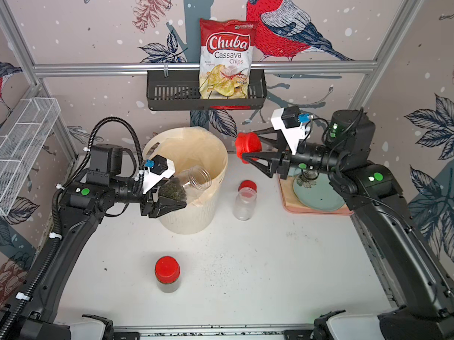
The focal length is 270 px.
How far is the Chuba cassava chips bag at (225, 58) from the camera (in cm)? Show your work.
Actual size ≈ 17.1 cm
Endpoints: (199, 58), (251, 58)
Size in pixels = 251 − 199 = 52 px
Depth = focal length × actual size ÷ size in pixels = 270 × 17.1 ÷ 52 = 88.8 cm
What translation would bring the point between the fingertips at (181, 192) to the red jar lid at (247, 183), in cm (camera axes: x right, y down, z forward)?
26.1, -1.1, 46.0
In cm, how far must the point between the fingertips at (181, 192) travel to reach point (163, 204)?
8.4
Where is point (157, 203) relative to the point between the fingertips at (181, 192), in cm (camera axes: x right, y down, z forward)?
-5.0, 2.0, -7.4
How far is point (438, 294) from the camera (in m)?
0.389
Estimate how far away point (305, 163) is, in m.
0.542
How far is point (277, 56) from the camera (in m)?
0.961
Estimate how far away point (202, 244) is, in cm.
95.5
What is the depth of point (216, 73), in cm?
89.6
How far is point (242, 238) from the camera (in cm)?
97.5
